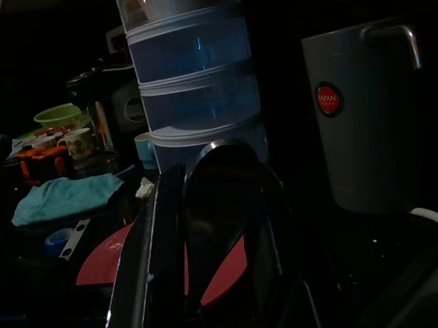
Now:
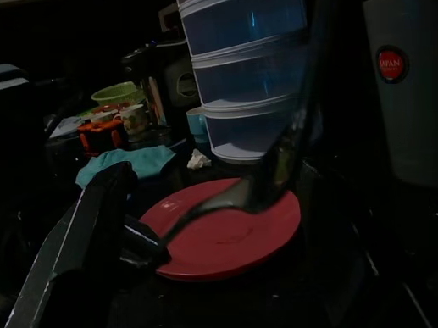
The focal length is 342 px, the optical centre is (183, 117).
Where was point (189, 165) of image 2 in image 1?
[137, 195]
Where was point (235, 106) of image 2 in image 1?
[183, 135]
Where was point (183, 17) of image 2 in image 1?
[130, 44]
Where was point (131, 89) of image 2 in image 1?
[77, 111]
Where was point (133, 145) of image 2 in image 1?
[79, 173]
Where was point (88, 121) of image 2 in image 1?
[29, 147]
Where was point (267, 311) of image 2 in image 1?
out of view
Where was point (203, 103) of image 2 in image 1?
[151, 131]
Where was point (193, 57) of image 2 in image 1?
[141, 84]
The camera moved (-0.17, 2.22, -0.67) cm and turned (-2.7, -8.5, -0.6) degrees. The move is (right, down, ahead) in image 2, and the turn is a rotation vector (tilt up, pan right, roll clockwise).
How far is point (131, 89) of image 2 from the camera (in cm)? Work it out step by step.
Same point in image 1: (77, 111)
Lens distortion: small
Without the rotation = (77, 111) rotated by (2.7, 8.5, 0.6) degrees = (131, 94)
Disparity in y = 94 - 89 = 5 px, too small to triangulate
Estimated depth ≈ 119.4 cm
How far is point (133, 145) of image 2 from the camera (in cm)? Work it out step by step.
Same point in image 1: (79, 173)
Lens distortion: small
Without the rotation = (79, 173) rotated by (2.7, 8.5, 0.6) degrees = (132, 154)
Disparity in y = 154 - 145 = 9 px, too small to triangulate
Estimated depth ≈ 87.0 cm
